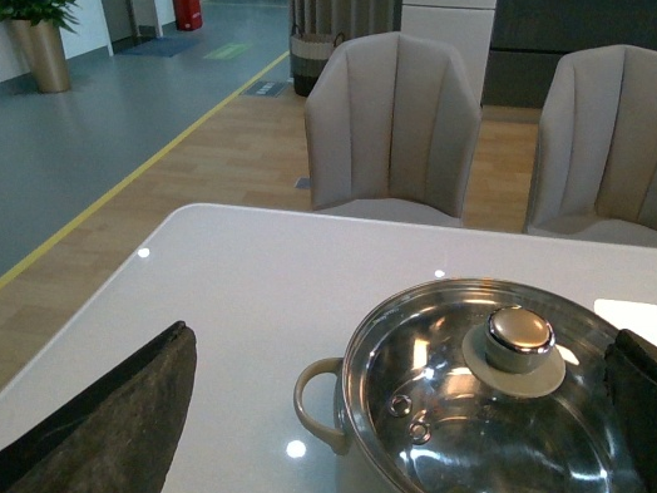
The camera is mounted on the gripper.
[request] How far is the lid knob from where the picture was taken? (Unit: cm)
[reply] 31.7
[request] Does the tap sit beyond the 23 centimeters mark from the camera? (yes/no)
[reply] not found
